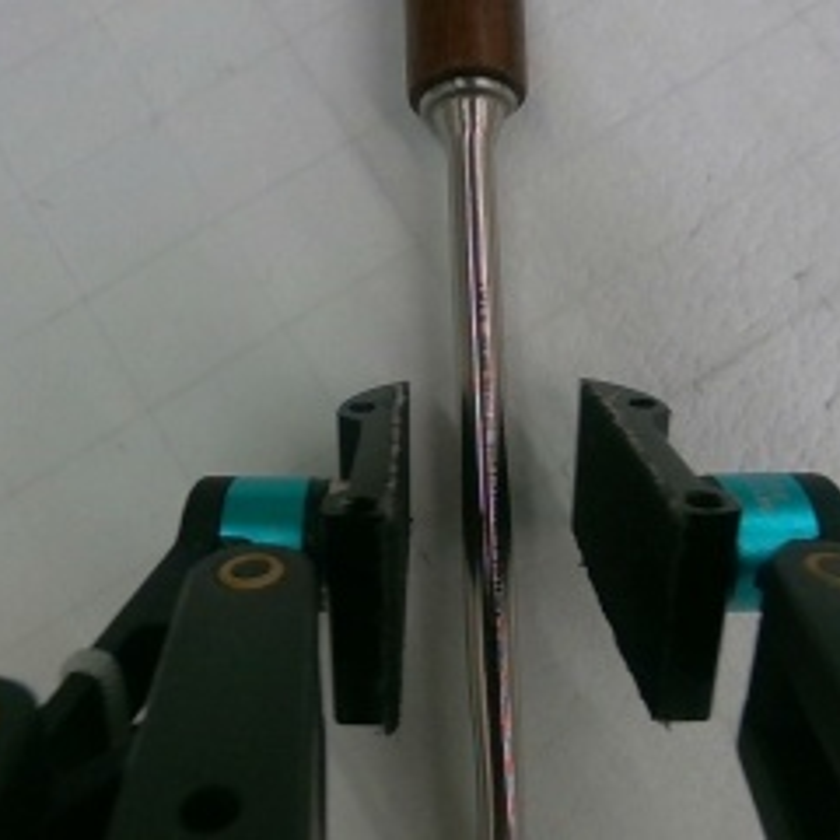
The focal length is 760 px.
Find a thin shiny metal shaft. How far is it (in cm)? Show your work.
Pixel: (470, 106)
Endpoints: (468, 82), (472, 694)
Apparent span = sqrt((472 - 468)**2 + (694 - 82)**2) = 612 px
Physical span ~ 8.4 cm
Distance from the camera = focal length * physical span / apparent span = 760 * 8.4 / 612 = 10.4 cm
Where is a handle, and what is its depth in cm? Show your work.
Pixel: (446, 54)
Endpoints: (407, 56), (523, 56)
Apparent span = 523 - 407 = 116 px
Physical span ~ 1.6 cm
Distance from the camera = focal length * physical span / apparent span = 760 * 1.6 / 116 = 10.5 cm
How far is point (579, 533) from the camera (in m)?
0.095
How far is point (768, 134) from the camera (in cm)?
11.8
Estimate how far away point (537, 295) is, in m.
0.115
